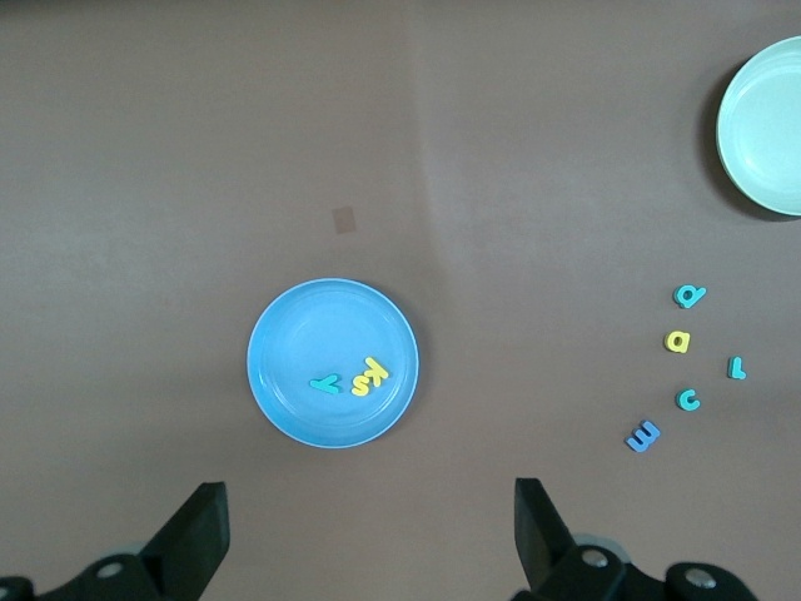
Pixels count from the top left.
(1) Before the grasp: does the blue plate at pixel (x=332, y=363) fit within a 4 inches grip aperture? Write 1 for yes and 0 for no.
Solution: 0
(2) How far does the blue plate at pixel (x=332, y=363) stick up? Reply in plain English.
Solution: The blue plate at pixel (x=332, y=363) stands 0.7 inches high.
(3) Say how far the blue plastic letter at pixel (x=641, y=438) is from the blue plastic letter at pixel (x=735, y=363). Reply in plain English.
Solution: A straight line from the blue plastic letter at pixel (x=641, y=438) to the blue plastic letter at pixel (x=735, y=363) would be 5.6 inches long.
